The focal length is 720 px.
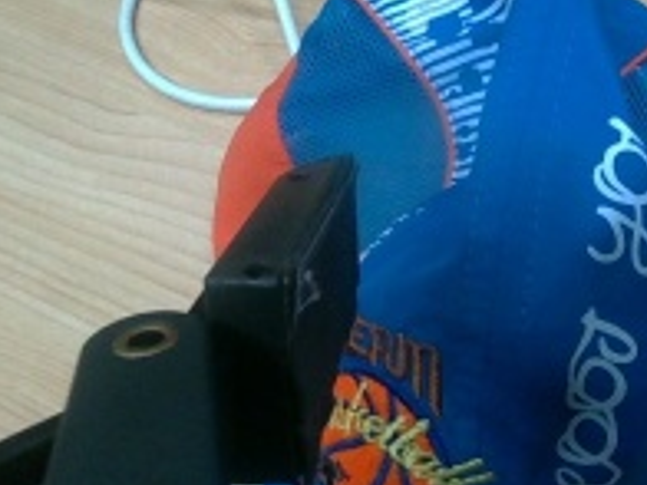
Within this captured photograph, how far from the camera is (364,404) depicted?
14.2 cm

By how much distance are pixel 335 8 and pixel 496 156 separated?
0.376 ft

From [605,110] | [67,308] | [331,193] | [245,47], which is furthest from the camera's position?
[245,47]

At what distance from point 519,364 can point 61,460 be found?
85 millimetres

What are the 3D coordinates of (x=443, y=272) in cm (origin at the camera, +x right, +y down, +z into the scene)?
(2.2, 0.5, 12.9)

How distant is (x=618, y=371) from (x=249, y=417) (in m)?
0.08

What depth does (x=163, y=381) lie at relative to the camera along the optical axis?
2.66 inches

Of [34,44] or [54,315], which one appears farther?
[34,44]

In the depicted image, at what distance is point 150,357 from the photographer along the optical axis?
0.07 meters

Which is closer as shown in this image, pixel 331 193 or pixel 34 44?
pixel 331 193

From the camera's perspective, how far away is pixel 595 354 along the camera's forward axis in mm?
124

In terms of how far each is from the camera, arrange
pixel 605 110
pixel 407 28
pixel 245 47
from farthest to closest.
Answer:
pixel 245 47 > pixel 407 28 > pixel 605 110

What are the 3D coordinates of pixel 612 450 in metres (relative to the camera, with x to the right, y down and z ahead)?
(0.054, 0.039, 0.130)

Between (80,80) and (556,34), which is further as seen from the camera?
(80,80)

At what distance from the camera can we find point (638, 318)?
4.79 inches

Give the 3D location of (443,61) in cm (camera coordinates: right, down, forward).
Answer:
(3.5, -5.3, 20.5)

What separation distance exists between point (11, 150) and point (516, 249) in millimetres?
232

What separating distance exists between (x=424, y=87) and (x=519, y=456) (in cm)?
11.6

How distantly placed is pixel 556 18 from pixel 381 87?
87mm

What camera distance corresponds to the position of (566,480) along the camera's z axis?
133 mm

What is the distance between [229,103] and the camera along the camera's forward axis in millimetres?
279

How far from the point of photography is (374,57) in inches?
8.41

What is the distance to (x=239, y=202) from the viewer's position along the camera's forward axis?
0.23m
